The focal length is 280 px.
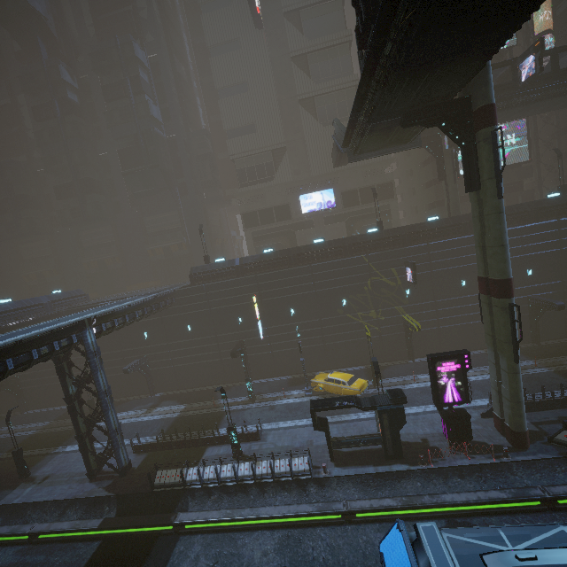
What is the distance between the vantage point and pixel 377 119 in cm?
1596

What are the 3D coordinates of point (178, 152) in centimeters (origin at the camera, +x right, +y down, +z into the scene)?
(-1678, -2089, 4531)

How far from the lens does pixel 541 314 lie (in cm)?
2706

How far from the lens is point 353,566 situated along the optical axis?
43.6 ft

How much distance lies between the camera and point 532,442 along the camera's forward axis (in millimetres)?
16922

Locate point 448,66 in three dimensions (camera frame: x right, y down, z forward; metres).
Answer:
(6.93, -9.09, 11.90)

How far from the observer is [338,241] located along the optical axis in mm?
30469

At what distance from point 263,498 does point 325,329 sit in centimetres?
1686

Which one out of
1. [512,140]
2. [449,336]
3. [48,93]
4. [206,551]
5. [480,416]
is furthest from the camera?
[48,93]

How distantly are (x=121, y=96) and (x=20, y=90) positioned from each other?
2044cm

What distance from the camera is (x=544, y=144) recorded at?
36.2 metres

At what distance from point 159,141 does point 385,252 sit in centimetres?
3662

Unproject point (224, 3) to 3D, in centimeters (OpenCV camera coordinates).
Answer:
(-868, -4132, 4178)

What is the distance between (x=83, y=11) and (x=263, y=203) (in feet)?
133

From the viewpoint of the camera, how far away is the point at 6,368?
47.7 ft

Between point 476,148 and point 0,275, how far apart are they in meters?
71.1

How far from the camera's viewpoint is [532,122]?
36250 mm

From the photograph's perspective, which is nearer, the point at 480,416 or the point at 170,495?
the point at 170,495

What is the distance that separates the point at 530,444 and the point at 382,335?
1476 centimetres

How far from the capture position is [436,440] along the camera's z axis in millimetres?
18484

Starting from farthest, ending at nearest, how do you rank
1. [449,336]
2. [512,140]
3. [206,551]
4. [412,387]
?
[512,140]
[449,336]
[412,387]
[206,551]

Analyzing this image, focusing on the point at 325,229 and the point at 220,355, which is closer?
the point at 220,355

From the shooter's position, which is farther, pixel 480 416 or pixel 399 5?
pixel 480 416
